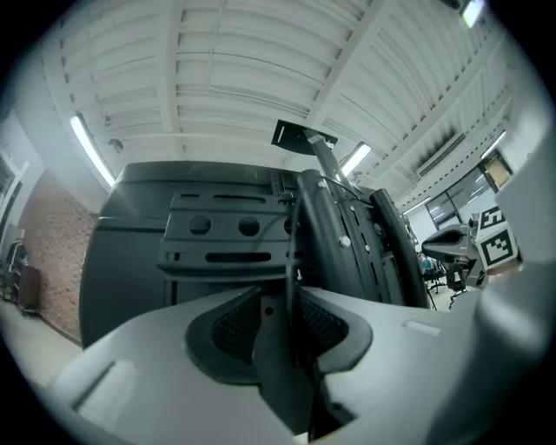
Check whether the distance from the camera to the surface at (x=361, y=142) exceeds 9.3 ft. True or false?

False.

Compute the depth of the surface at (x=185, y=150) in camera coordinates. [feet] Digits only.

4.6

Would you say the surface at (x=392, y=175) is behind the surface at (x=226, y=133), depth-wise, from the camera's view? True or false?

True.

What distance separates the surface at (x=358, y=151) from the surface at (x=188, y=142)? [feet] Digits only.

6.7

Checking: how far is the surface at (x=358, y=151) from my camera right now? [feet] Digits only.

4.1

Now find how far the surface at (x=185, y=150) is from the surface at (x=361, y=142). [feet] Digits only.

7.1

distance from camera to the surface at (x=370, y=125)? [feet] Digits only.

4.3

How far away does the surface at (x=188, y=142) sit from the point where this was shot? [feet] Digits only.

4.3

